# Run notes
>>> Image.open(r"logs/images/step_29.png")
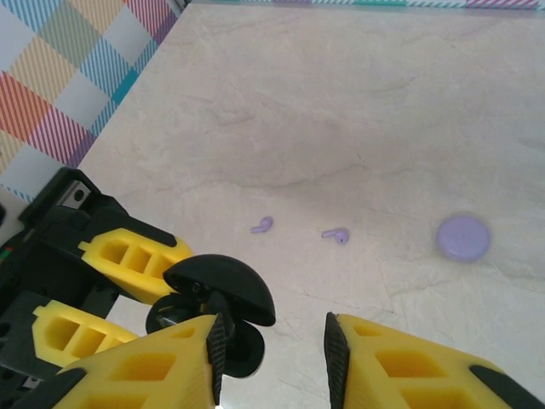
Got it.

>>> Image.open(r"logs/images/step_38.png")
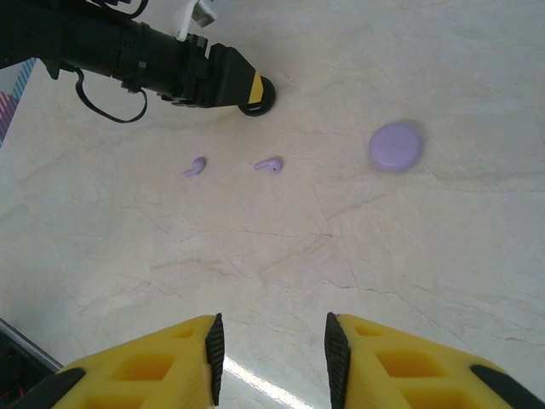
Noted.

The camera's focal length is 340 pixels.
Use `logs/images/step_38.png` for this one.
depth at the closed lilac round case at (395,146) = 32.2 cm.
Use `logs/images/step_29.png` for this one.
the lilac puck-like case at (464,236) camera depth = 34.5 cm.
